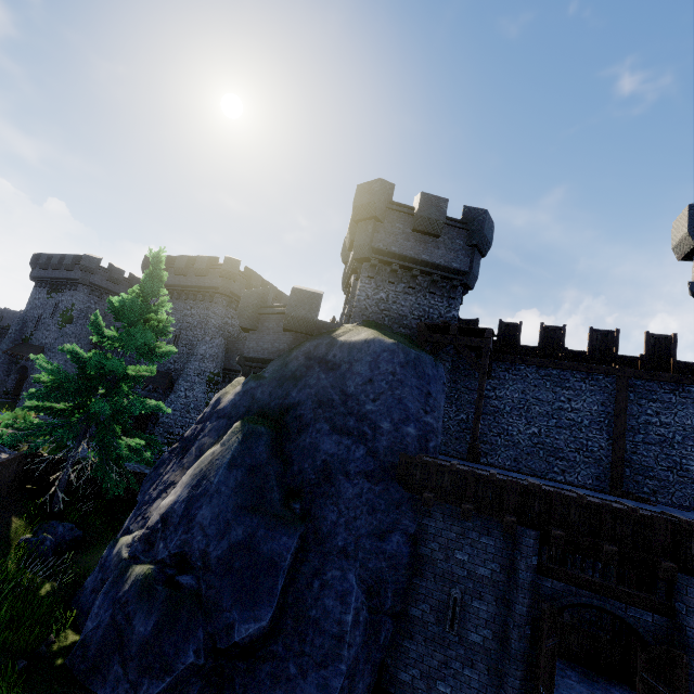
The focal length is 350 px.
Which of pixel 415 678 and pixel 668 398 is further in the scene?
pixel 668 398

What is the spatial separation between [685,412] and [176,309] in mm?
34331

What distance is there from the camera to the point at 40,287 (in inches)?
1610

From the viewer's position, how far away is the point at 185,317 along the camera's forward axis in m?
30.8

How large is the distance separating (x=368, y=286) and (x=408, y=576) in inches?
441

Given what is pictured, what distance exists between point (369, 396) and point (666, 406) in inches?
480

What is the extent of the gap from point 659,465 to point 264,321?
56.6 ft

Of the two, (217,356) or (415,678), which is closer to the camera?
(415,678)

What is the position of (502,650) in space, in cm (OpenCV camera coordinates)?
(369, 719, 823)

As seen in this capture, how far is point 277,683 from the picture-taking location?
7.58 metres

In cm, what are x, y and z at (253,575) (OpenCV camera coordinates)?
(-224, 546, 830)

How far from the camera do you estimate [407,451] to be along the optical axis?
10469 mm

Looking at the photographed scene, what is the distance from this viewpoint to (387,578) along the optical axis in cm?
904

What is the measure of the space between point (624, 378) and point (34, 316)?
2130 inches

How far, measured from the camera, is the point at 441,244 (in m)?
16.3

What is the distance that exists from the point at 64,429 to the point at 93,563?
4756 millimetres

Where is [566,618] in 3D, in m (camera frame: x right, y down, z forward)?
(7.83, 9.69, 12.38)

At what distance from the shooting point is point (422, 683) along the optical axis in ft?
28.4

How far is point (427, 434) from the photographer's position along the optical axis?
1106 cm

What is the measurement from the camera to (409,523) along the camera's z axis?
31.2ft

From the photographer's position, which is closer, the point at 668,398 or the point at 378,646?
the point at 378,646

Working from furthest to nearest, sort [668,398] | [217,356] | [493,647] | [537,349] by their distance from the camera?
[217,356] > [537,349] > [668,398] > [493,647]

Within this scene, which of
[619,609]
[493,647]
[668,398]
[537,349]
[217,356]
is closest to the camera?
[619,609]
